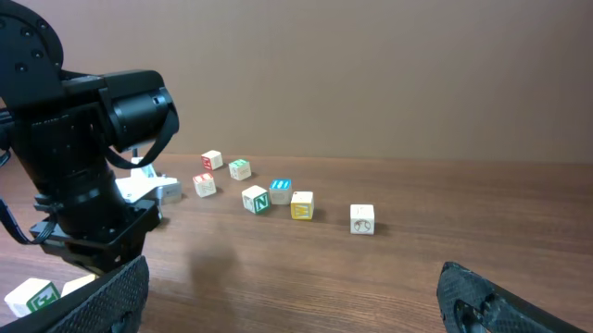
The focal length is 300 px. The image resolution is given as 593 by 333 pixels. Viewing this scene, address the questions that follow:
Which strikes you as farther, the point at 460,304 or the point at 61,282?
the point at 61,282

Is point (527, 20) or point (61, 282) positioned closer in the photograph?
point (61, 282)

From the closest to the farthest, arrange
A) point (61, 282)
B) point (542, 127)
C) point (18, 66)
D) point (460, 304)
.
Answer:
1. point (460, 304)
2. point (18, 66)
3. point (61, 282)
4. point (542, 127)

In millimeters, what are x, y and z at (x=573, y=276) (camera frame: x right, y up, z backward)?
(293, -116, -312)

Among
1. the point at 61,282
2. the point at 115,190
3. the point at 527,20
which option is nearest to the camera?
the point at 115,190

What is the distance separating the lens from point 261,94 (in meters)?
0.628

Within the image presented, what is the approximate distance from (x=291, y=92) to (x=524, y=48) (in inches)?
15.87

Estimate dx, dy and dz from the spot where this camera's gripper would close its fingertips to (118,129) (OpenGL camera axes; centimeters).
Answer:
(-15.0, 6.6, -16.1)

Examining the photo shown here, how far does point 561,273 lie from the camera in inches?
12.43

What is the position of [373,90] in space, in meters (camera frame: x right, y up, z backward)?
(0.152, 0.143, -0.568)

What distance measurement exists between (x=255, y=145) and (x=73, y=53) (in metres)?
0.483

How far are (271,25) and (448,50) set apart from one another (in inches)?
12.59

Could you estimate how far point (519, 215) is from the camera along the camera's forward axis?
0.408 metres

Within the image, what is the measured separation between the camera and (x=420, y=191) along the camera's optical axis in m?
0.490

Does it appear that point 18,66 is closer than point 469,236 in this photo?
Yes

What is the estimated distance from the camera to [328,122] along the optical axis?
618mm

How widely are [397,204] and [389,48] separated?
0.278 metres

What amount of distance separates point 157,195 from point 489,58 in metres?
0.553

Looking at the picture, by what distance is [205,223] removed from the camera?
0.457m

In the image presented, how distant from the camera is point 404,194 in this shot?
48.2cm

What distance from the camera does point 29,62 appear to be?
0.668ft

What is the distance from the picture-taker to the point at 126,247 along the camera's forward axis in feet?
0.915

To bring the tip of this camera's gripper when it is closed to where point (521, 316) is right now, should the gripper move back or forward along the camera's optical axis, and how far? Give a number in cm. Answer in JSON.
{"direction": "back", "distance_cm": 3.3}

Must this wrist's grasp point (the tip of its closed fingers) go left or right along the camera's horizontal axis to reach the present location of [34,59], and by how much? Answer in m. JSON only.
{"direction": "left", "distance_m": 0.179}

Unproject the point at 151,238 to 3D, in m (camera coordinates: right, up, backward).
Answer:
(-0.206, -0.105, -0.434)

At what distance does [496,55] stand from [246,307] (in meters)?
0.542

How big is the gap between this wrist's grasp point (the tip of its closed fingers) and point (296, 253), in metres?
0.292
